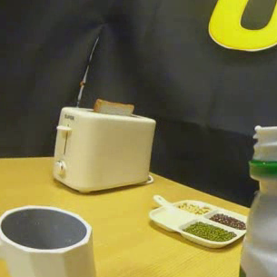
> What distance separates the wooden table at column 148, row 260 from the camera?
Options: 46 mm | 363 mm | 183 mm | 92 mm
363 mm
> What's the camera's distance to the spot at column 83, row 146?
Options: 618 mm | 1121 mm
618 mm
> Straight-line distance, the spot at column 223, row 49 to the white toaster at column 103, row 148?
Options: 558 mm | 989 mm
558 mm
